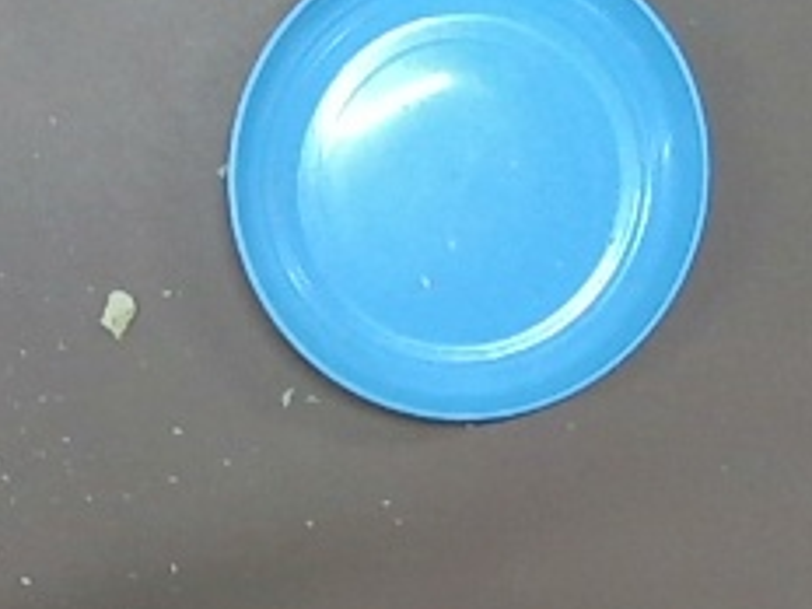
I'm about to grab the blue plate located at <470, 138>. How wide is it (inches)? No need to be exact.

Maybe 8 inches.

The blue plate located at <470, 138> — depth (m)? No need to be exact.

0.57 meters or so.

